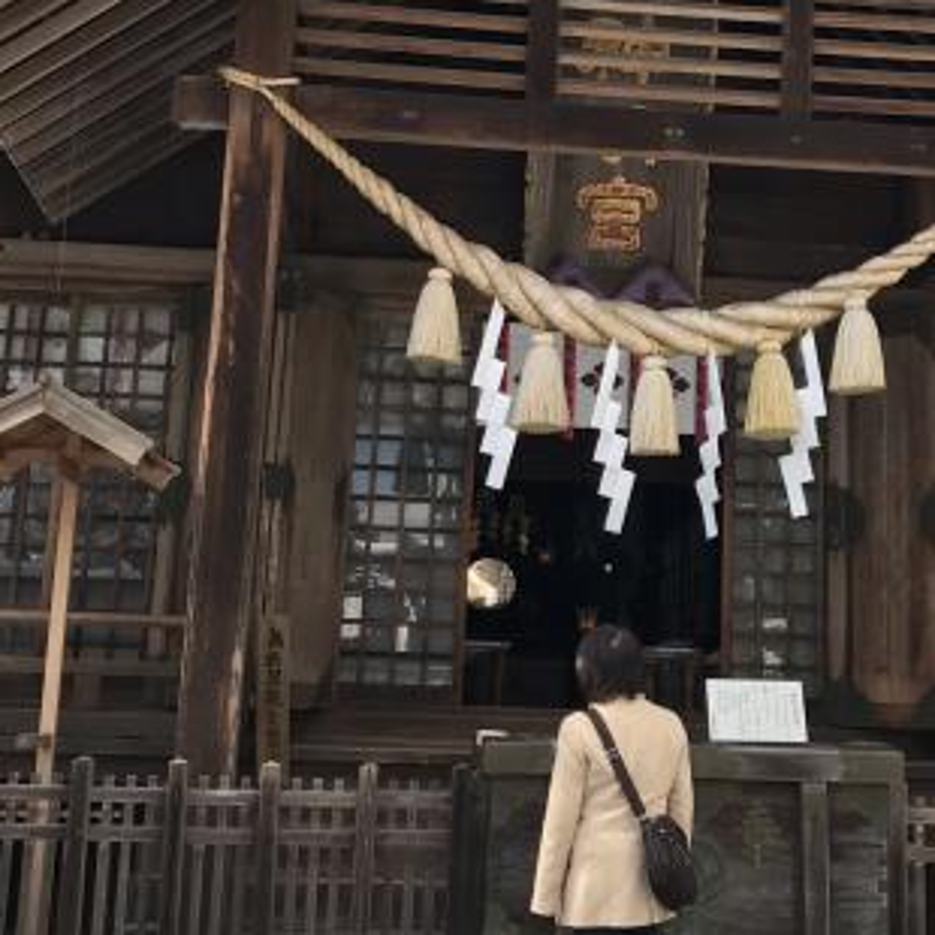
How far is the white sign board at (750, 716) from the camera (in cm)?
698.4
